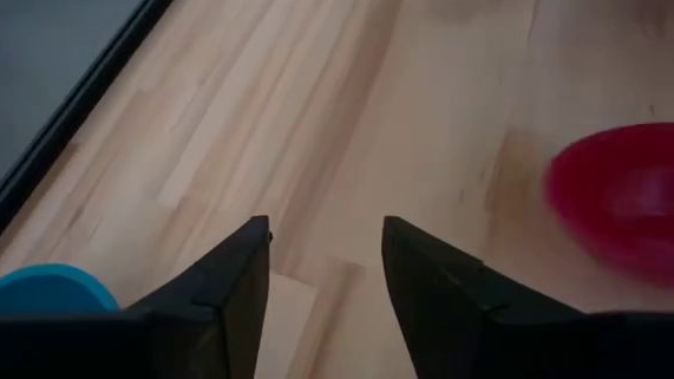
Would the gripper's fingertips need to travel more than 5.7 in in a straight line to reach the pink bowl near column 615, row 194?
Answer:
Yes.
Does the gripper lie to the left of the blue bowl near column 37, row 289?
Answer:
No.
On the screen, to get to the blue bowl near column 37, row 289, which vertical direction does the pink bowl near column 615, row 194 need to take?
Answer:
Down.
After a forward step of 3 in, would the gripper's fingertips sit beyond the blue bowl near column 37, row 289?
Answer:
No.
